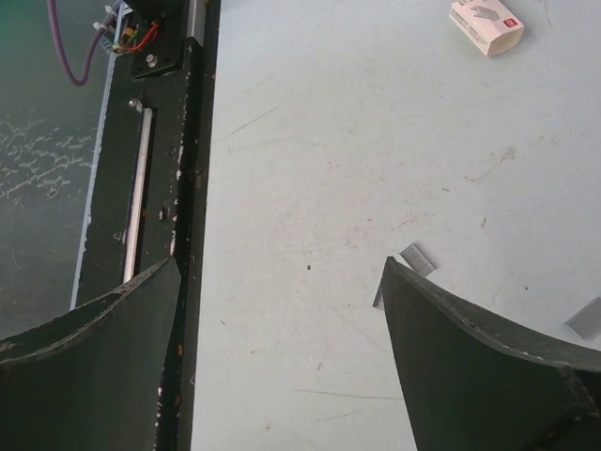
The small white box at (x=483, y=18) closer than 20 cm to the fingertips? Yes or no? No.
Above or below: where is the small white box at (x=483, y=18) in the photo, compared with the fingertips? Above.
